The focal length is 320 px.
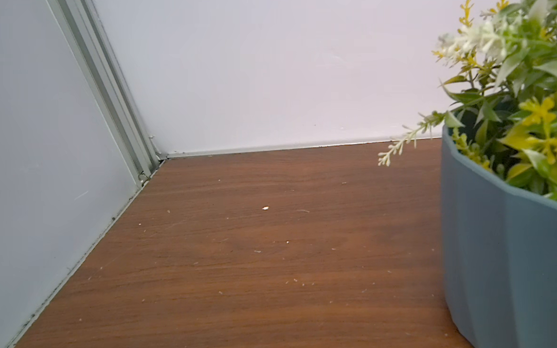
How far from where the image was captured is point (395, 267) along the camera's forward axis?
24.7cm

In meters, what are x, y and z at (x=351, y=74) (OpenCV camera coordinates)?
(0.106, -0.128, 0.449)

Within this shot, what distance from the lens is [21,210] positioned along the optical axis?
37.0 cm

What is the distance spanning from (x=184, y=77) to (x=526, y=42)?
1.444 ft

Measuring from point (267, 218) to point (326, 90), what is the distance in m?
0.21

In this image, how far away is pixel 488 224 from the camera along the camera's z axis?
12.1 centimetres

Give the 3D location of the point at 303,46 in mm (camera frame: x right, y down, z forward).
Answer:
(38, -155, 444)

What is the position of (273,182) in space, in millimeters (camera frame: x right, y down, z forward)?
(-2, 12, 400)

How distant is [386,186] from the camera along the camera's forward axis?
0.34m

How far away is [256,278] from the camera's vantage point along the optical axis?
27.3 centimetres

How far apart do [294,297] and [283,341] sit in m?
0.04

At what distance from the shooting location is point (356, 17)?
1.367 ft

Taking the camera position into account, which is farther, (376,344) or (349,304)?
(349,304)

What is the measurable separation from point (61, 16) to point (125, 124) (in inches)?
4.91

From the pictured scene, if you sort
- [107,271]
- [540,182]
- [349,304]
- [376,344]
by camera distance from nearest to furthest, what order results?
[540,182]
[376,344]
[349,304]
[107,271]

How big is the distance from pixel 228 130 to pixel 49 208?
225 mm

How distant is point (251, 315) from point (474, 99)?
0.20 m

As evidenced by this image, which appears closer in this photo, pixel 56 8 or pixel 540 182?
pixel 540 182

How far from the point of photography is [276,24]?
436 millimetres

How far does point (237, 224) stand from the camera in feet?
1.13

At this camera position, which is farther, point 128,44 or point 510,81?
point 128,44

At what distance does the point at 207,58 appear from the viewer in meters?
0.47

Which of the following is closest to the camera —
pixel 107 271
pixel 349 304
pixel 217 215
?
pixel 349 304
